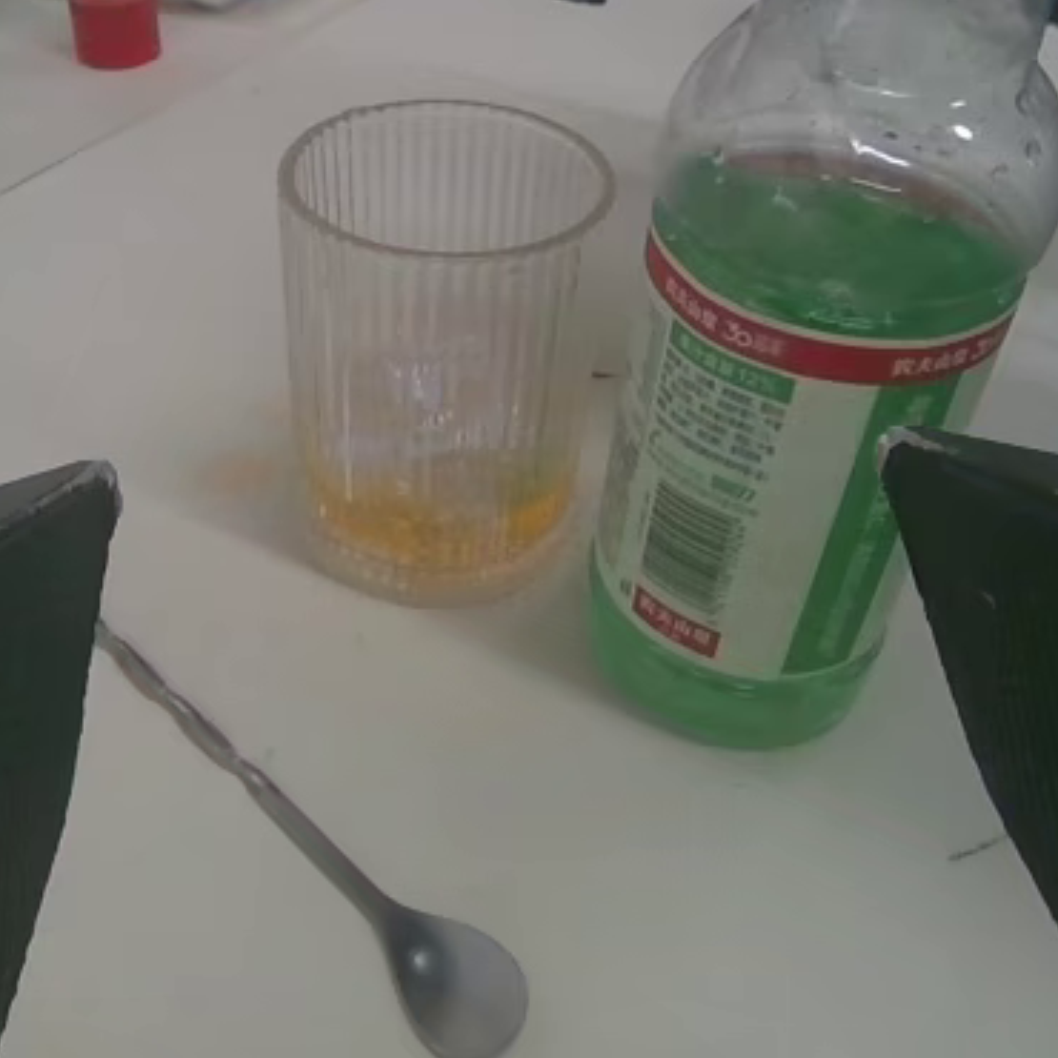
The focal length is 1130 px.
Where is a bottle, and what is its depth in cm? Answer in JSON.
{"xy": [859, 207], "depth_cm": 16.7}
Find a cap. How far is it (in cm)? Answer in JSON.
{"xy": [115, 10], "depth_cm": 47.9}
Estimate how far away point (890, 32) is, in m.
0.159
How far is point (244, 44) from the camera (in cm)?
51.6
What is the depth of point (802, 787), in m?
0.212
